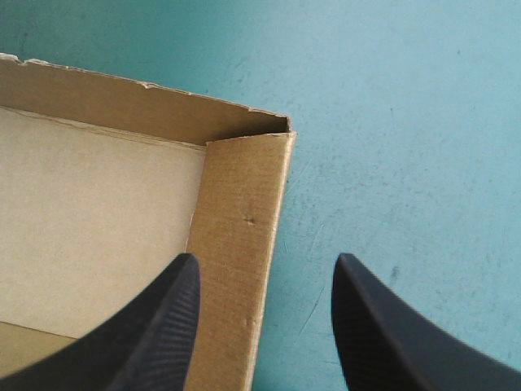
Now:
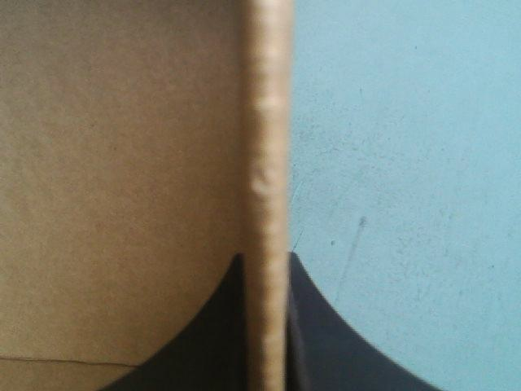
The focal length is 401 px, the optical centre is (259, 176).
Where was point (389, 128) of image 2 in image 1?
[426, 156]
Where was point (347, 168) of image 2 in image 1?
[375, 207]
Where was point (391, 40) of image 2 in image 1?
[429, 44]
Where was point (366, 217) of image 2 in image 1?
[399, 267]
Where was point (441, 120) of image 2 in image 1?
[489, 144]
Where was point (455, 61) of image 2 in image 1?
[506, 68]
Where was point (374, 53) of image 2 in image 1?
[408, 61]
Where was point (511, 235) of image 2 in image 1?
out of view
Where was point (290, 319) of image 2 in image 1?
on the gripper
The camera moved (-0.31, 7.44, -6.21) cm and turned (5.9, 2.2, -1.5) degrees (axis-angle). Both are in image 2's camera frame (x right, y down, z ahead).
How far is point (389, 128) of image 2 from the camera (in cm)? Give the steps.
Match in image 1: (426, 156)
Lens distortion: small
Without the rotation = (426, 156) rotated by (-5.9, -2.2, 1.5) degrees = (408, 201)
Parallax in y = 201 - 128 = 73 px
Pixels from centre = 201 - 176 = 25 px
Depth = (focal length * move down - pixels from centre * move ahead) / parallax = (401 * 7.44 - 25 * (-6.21)) / 73 = (2983.44 - (-155.25)) / 73 = 3138.69 / 73 = 43.0 cm
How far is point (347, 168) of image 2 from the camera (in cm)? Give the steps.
Match in image 1: (375, 207)
Lens distortion: small
Without the rotation = (375, 207) rotated by (-5.9, -2.2, 1.5) degrees = (359, 251)
Parallax in y = 251 - 168 = 83 px
Pixels from centre = 251 - 176 = 75 px
Depth = (focal length * move down - pixels from centre * move ahead) / parallax = (401 * 7.44 - 75 * (-6.21)) / 83 = (2983.44 - (-465.75)) / 83 = 3449.19 / 83 = 41.6 cm
